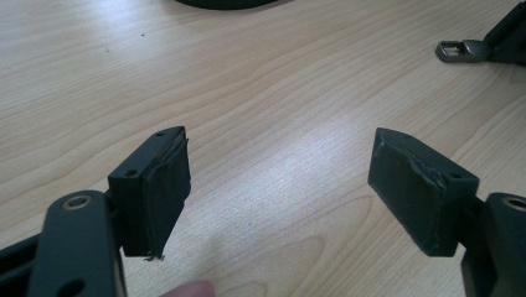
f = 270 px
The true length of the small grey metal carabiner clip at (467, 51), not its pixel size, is four centimetres.
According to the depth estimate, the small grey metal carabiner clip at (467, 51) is twenty-three centimetres from the camera.
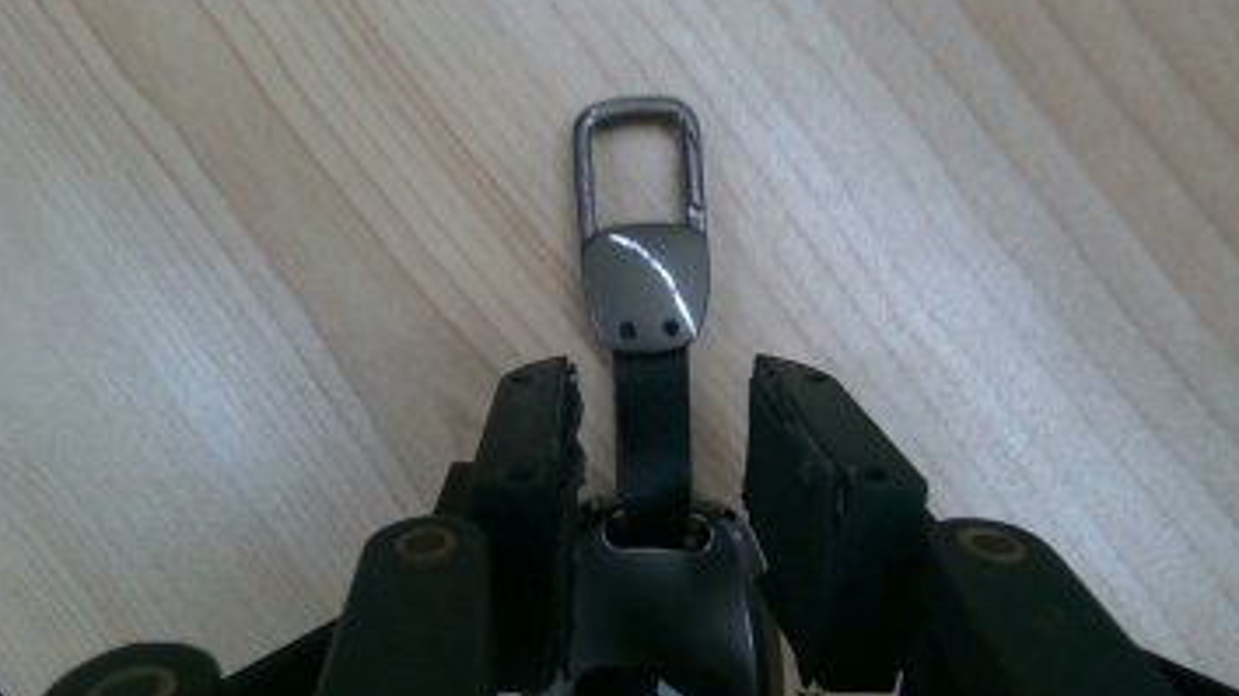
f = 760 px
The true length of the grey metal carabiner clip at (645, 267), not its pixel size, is four centimetres.
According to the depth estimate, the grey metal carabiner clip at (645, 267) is twelve centimetres from the camera.
